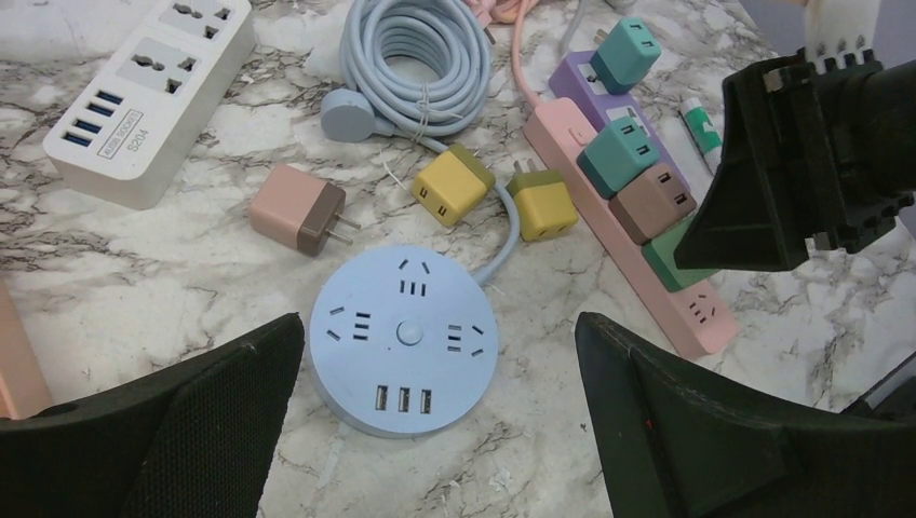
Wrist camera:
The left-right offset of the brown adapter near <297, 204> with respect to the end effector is nine centimetres left.
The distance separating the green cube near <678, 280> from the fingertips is twenty-four centimetres.
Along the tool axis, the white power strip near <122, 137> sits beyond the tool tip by thirteen centimetres.
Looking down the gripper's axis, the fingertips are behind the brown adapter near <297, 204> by twelve centimetres.
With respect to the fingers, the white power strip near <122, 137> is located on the left.
